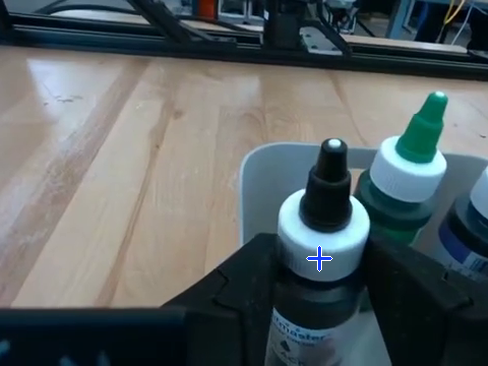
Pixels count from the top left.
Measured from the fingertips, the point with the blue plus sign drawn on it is 2.2 cm away.
